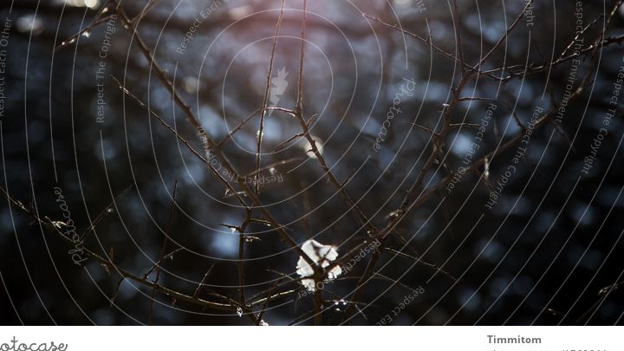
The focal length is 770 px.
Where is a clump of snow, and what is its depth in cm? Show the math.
Position in the image: (318, 259)
Opposite edges: (304, 286), (326, 244)
Apparent span = sqrt((326 - 304)^2 + (286 - 244)^2) = 47 px
Physical span: about 4.0 cm
Depth = focal length * physical span / apparent span = 770 * 4.0 / 47 = 65.5 cm
